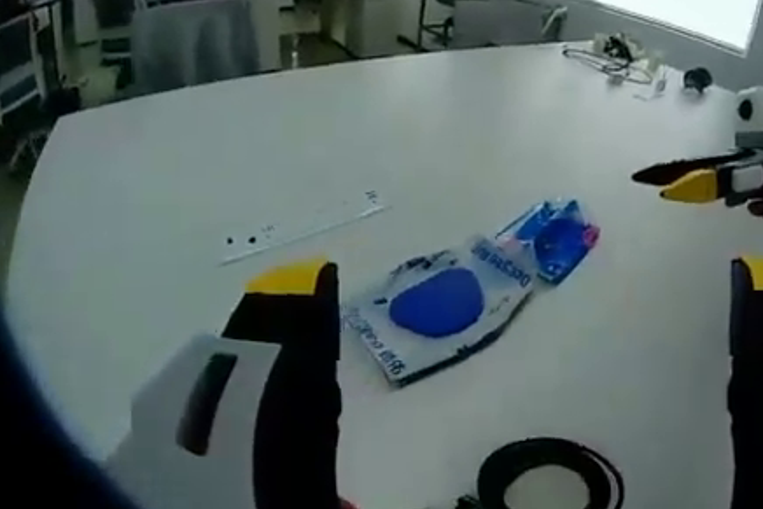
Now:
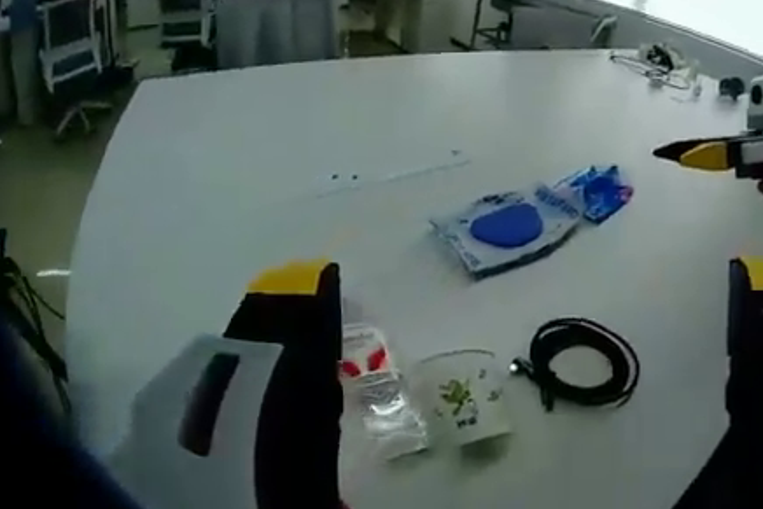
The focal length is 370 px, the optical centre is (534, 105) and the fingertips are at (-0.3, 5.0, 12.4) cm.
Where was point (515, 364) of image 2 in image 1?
[460, 502]
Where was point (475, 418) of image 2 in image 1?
out of view
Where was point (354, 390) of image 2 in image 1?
out of view
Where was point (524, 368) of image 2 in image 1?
[472, 505]
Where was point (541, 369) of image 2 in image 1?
[495, 506]
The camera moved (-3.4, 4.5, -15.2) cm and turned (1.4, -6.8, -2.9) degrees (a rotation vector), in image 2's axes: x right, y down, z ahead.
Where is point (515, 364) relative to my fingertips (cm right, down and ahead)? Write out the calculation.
In image 1: (460, 502)
Lens distortion: too large to triangulate
Estimated depth ≈ 29.4 cm
Right of the camera ≈ -1.9 cm
Down from the camera ≈ 25.2 cm
Offset = (right, down, depth) − fingertips = (-1.9, 25.2, 29.4) − (-0.3, 5.0, 12.4) = (-1.6, 20.2, 17.0) cm
Would the fingertips close on that exact spot? no
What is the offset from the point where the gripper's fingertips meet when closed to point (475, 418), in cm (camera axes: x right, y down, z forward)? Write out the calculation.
In image 1: out of view, so can't triangulate
Estimated depth ≈ 20.0 cm
Right of the camera ≈ -4.5 cm
Down from the camera ≈ 23.7 cm
Offset = (right, down, depth) − fingertips = (-4.5, 23.7, 20.0) − (-0.3, 5.0, 12.4) = (-4.2, 18.7, 7.6) cm
Would the fingertips close on that exact spot? no
